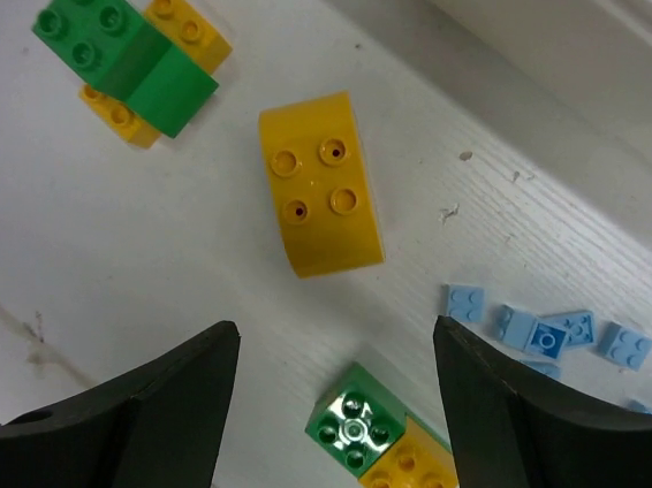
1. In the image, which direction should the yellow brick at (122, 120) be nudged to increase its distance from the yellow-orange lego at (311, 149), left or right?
left
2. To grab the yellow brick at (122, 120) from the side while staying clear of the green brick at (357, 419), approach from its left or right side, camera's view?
left
